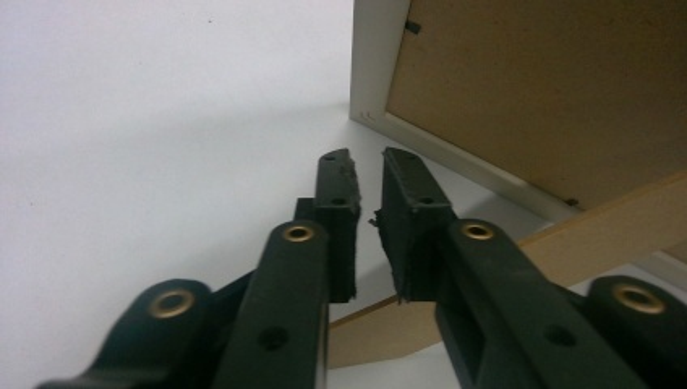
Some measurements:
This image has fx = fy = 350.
- Which sits in front relative to the camera, the surface at (396, 88) or the surface at (172, 33)?
- the surface at (396, 88)
- Can you see whether the surface at (297, 39) or the surface at (123, 164) is farther from the camera?
- the surface at (297, 39)
- From this vantage point, how far off is the surface at (44, 41) (centimetres)?
- roughly 23.2 centimetres
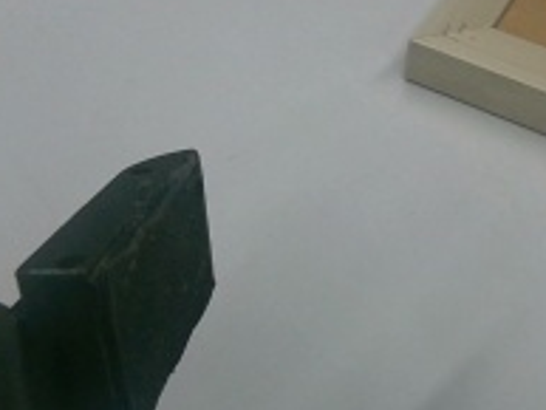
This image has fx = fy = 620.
- Which sits in front relative to the camera, the surface at (38, 106) or the surface at (289, 394)?
- the surface at (289, 394)
- Can you see whether the surface at (120, 151) or the surface at (388, 349) is farther from the camera?
- the surface at (120, 151)
- From this vantage point, how far off is the surface at (309, 15) (centimetres)?
- roughly 25.8 centimetres
